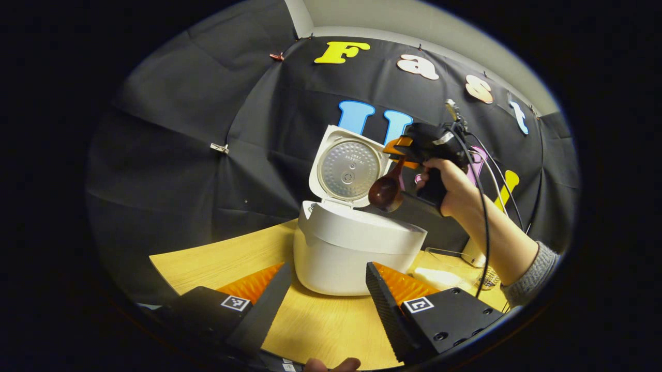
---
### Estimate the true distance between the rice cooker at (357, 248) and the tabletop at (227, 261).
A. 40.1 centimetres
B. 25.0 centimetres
B.

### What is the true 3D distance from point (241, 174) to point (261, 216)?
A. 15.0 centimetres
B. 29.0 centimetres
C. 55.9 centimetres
B.

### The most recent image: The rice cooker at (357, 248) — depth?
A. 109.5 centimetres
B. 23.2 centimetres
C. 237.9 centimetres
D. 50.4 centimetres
B.

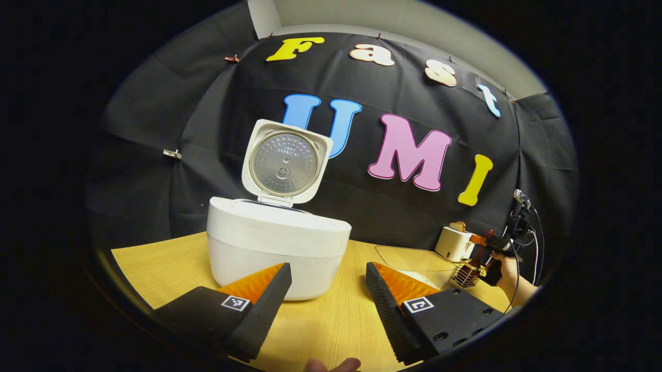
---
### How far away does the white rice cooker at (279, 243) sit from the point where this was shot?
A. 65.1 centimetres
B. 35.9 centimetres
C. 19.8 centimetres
C.

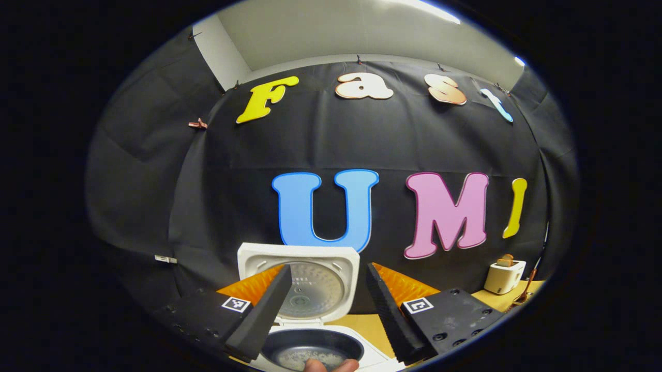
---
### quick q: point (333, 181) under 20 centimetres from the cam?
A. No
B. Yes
A.

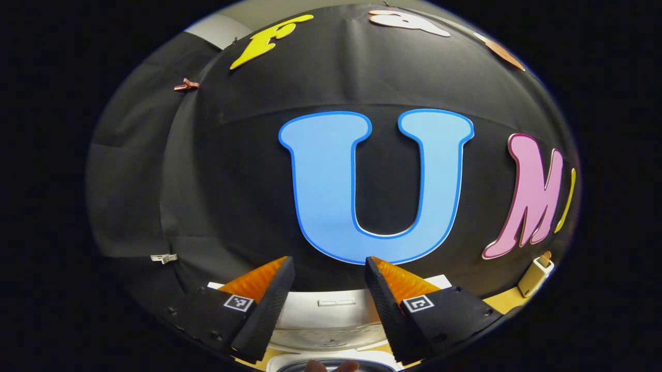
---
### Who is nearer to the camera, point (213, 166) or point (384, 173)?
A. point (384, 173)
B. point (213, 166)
A.

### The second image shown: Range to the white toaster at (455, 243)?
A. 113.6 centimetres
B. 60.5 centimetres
B.

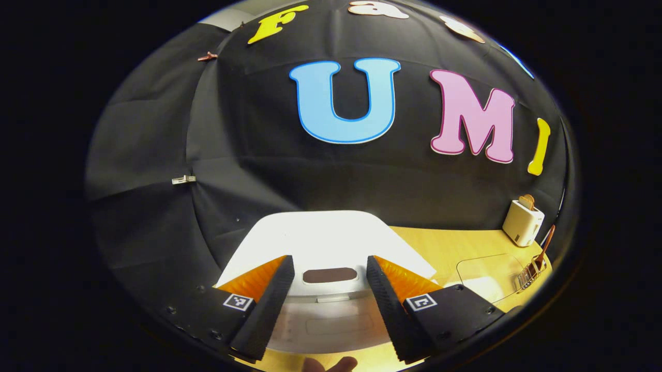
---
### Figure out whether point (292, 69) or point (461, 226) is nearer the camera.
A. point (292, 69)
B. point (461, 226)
A.

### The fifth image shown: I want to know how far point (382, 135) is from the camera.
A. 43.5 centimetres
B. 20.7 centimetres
A.

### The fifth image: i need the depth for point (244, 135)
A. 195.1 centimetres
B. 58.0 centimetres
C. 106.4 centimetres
B.

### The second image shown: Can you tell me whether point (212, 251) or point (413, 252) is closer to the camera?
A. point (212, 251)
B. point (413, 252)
A.

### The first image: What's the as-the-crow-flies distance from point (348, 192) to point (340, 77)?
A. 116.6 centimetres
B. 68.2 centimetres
B.

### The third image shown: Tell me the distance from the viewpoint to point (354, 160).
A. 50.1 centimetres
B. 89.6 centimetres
A.

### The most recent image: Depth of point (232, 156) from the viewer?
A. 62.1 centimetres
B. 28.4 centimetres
A.

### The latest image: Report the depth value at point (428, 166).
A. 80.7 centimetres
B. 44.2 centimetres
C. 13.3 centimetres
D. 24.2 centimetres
B.

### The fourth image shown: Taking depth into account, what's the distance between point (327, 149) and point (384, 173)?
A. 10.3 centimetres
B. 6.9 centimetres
A.

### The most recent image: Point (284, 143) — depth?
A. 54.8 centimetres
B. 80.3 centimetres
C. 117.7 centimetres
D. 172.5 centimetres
A.

